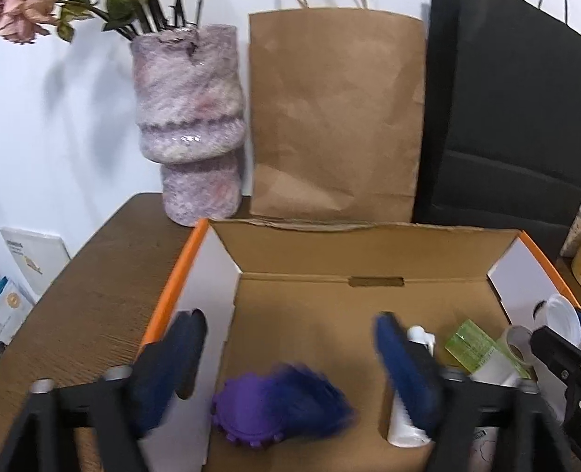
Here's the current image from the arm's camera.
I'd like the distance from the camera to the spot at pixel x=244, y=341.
approximately 21.9 cm
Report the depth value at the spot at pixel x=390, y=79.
approximately 26.5 cm
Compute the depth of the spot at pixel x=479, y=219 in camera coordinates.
approximately 28.6 cm
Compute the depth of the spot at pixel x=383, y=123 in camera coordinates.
approximately 28.9 cm
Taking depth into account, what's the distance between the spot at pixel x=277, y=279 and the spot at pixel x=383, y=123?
approximately 20.2 cm
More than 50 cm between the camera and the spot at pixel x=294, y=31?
no
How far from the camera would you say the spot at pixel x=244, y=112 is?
approximately 31.1 cm
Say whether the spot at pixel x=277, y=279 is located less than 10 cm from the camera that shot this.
no
